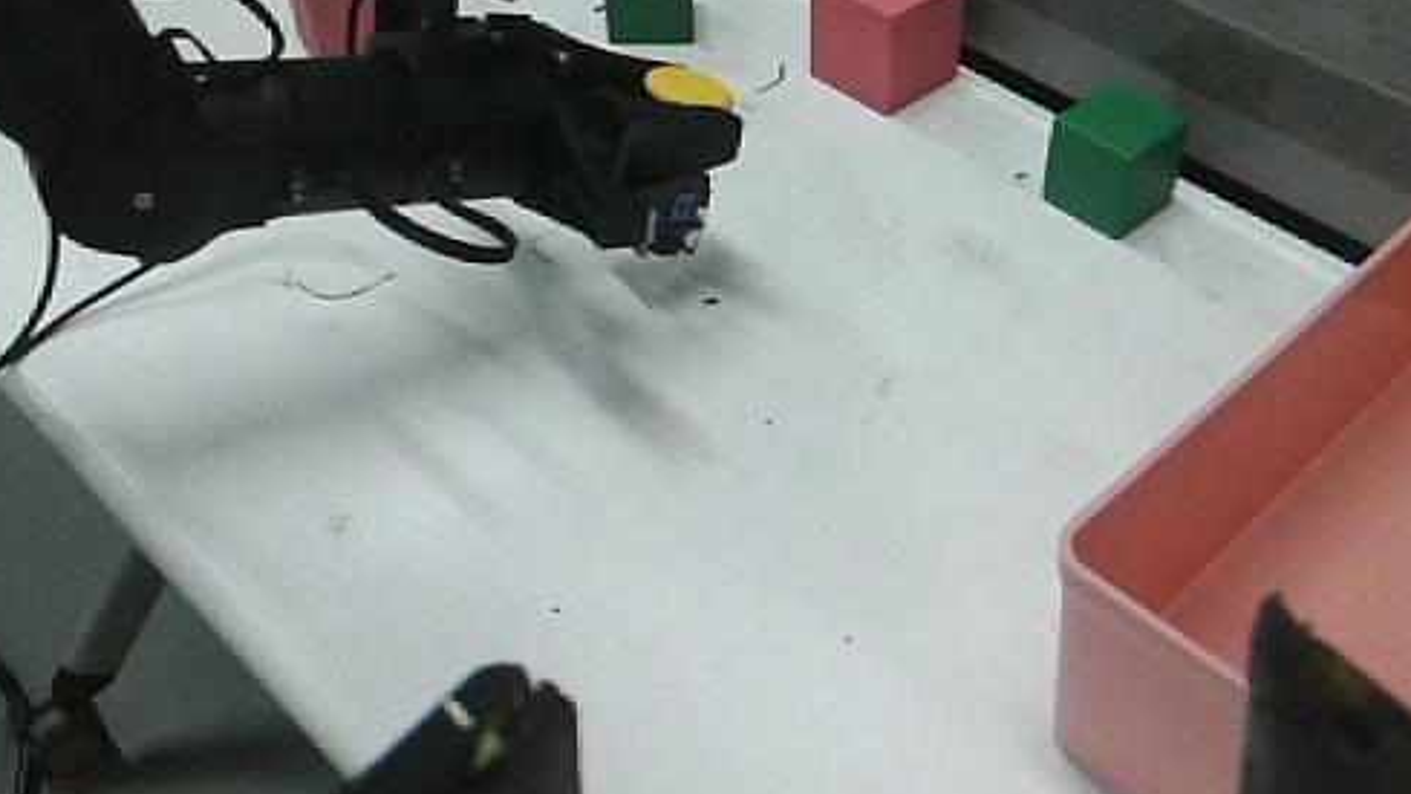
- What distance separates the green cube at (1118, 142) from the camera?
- about 67.1 centimetres
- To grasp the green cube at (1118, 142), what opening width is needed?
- about 6.7 centimetres
